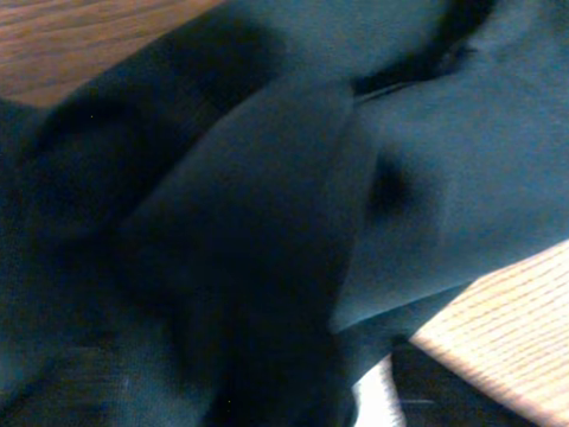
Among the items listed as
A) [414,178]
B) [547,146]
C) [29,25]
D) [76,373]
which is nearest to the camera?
[76,373]

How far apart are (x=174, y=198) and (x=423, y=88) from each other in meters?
0.114

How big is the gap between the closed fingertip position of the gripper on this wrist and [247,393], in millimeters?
74

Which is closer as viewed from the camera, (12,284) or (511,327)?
(12,284)

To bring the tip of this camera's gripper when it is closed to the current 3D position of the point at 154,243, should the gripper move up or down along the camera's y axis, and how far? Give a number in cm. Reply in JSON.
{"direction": "up", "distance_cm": 2.2}

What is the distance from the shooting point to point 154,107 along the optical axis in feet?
0.467

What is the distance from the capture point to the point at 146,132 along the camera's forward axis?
5.58 inches

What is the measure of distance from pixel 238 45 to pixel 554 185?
157mm

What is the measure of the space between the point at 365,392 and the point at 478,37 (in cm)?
16.5

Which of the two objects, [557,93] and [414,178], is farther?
[557,93]

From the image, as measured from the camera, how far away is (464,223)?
174 mm

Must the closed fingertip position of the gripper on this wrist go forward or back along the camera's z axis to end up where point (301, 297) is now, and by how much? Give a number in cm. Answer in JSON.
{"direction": "forward", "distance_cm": 6.3}

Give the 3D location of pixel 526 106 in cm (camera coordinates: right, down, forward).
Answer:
(11.0, -4.9, 18.3)

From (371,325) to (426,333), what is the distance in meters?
0.035

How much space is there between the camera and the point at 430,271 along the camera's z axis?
0.555 ft

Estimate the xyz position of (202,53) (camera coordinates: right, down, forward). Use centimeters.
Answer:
(-3.2, -6.2, 14.6)

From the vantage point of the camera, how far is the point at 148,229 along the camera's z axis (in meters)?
0.143

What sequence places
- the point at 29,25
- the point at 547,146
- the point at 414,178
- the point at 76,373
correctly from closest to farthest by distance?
1. the point at 76,373
2. the point at 29,25
3. the point at 414,178
4. the point at 547,146

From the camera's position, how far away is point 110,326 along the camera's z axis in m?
0.142

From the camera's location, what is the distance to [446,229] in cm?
17.1

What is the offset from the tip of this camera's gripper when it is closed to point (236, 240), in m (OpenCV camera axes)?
(-0.010, -0.023, 0.056)

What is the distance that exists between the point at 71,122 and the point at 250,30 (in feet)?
0.252

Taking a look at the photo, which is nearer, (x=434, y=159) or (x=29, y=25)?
(x=29, y=25)

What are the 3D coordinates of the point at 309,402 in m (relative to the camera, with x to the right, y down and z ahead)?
(0.011, 0.081, 0.166)

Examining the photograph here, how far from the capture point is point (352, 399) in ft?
0.560

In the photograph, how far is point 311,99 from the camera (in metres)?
0.155

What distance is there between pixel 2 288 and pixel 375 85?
0.165 meters
